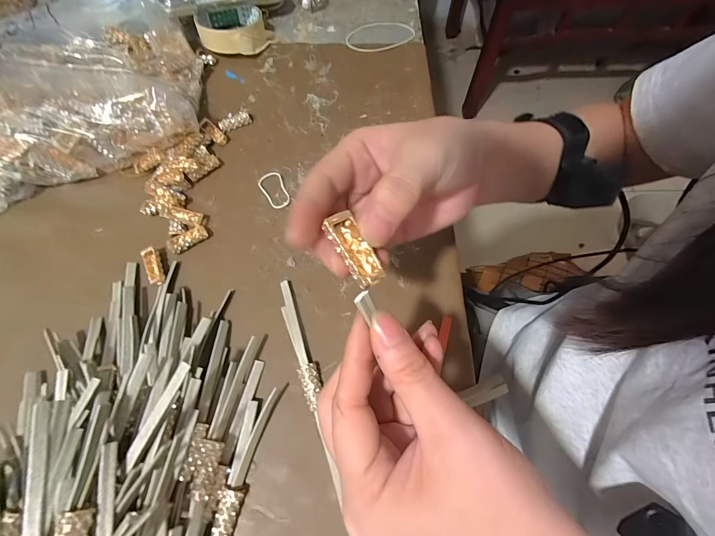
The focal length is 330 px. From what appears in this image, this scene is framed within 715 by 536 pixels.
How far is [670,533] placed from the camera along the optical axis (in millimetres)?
193

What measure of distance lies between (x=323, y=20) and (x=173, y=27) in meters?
0.195

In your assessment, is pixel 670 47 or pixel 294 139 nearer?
pixel 294 139

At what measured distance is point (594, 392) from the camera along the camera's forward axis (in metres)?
0.279

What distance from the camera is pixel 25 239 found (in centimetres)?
32.9

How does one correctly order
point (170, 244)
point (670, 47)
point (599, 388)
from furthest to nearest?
point (670, 47) → point (170, 244) → point (599, 388)

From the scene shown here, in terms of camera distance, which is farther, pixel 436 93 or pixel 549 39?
pixel 436 93

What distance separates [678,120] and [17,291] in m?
0.570

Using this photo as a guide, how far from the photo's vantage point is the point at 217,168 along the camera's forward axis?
1.165 feet

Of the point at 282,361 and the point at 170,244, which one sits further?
the point at 170,244

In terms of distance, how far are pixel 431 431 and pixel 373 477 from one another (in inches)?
1.16

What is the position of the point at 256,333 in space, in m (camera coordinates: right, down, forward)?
(-0.088, 0.057, 0.286)

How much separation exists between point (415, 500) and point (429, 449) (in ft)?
0.061

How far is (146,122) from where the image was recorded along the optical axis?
0.326m

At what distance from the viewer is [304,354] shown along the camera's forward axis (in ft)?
0.890

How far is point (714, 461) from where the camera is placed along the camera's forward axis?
173 mm

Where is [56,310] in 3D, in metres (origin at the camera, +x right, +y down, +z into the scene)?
(-0.274, 0.039, 0.300)

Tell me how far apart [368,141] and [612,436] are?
0.890 feet

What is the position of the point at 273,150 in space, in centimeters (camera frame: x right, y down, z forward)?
(-9.4, -13.0, 36.5)

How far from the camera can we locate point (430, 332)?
0.560 ft

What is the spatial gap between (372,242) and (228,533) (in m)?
0.225

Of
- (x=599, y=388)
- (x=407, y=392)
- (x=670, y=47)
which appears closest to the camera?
(x=407, y=392)

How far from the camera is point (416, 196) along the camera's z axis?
15.4cm
